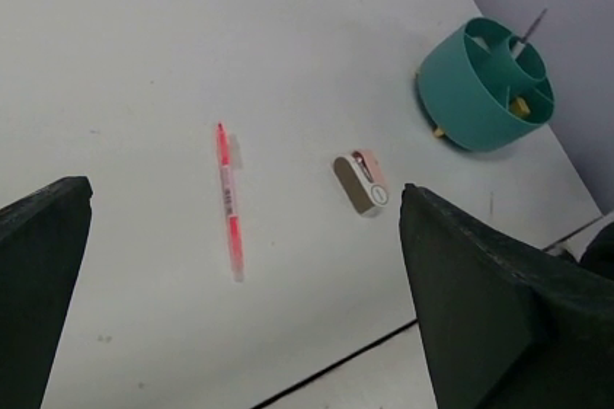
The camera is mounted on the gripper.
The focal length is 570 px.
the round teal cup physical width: 14.7cm
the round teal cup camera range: 61.8cm
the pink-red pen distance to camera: 47.9cm
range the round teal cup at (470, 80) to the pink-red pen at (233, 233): 31.8cm
